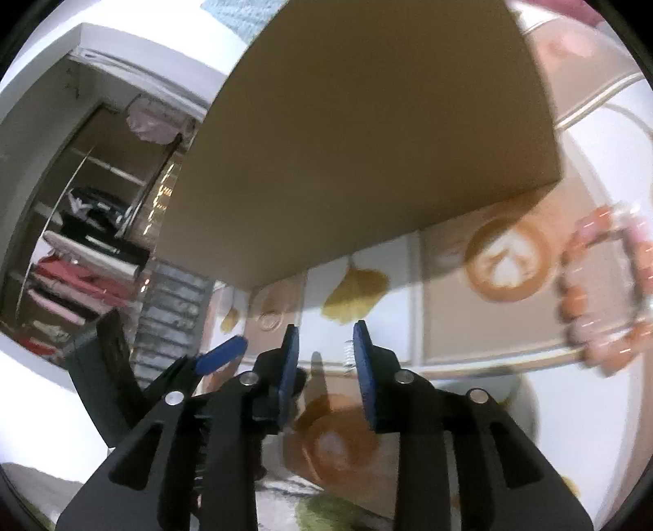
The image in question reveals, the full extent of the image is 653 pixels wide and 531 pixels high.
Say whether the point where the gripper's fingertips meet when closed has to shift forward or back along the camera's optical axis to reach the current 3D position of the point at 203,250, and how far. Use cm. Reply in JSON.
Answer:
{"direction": "forward", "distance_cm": 5.3}

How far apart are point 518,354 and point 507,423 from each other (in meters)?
0.032

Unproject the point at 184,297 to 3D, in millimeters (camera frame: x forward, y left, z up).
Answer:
(2278, 1422, -276)

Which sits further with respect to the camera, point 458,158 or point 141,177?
point 141,177

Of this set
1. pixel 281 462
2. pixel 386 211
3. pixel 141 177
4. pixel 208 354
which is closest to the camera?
pixel 386 211

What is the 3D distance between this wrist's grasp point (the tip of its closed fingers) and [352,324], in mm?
23

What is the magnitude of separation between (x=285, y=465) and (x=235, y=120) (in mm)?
204

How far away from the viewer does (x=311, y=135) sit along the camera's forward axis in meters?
0.079

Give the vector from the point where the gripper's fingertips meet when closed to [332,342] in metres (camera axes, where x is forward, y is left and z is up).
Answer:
(0.024, -0.004, -0.009)

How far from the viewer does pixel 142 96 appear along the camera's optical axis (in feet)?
4.954

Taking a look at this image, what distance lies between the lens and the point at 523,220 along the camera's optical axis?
0.085 m

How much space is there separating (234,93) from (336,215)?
0.078 m

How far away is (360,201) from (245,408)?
0.319 ft

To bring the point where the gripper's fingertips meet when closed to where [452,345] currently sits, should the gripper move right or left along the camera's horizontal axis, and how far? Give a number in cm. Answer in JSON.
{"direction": "right", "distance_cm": 5.5}

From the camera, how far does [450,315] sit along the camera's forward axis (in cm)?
10.2

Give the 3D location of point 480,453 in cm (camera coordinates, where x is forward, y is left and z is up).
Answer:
(4.3, -4.1, -4.8)

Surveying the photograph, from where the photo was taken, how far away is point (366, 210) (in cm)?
12.0

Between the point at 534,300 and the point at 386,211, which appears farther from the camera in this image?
the point at 386,211

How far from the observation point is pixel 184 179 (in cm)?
10.1

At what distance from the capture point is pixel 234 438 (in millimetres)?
53

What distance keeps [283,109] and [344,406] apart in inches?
5.62

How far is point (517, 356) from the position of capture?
7.1 centimetres

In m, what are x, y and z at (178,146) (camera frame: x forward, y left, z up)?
(2.235, 1.633, 1.395)

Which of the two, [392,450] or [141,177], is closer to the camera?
[392,450]

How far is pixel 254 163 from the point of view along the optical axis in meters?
0.093

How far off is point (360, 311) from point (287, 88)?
120mm

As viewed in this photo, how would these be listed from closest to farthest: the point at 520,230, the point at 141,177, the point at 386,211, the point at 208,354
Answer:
the point at 520,230 → the point at 386,211 → the point at 208,354 → the point at 141,177
